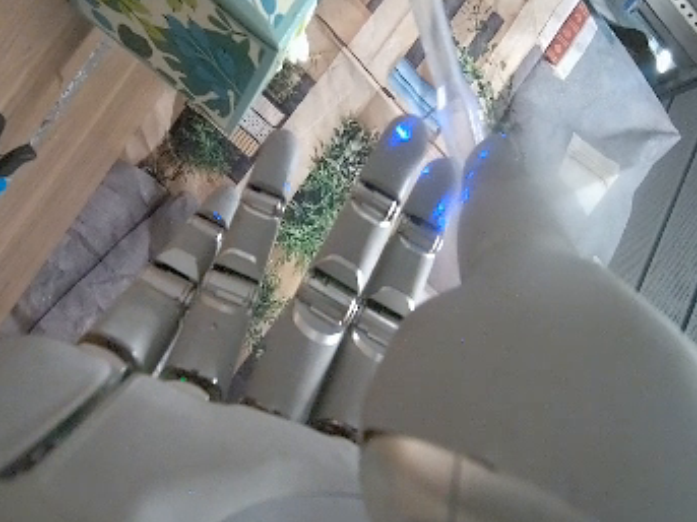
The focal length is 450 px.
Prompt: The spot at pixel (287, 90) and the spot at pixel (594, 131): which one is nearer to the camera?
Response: The spot at pixel (287, 90)

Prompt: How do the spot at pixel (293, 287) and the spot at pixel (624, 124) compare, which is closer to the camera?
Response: The spot at pixel (293, 287)

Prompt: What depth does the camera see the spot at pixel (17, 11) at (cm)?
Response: 24.8 cm

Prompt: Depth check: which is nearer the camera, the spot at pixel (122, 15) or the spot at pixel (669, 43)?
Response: The spot at pixel (122, 15)

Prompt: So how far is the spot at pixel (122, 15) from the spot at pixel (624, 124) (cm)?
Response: 104.0 cm

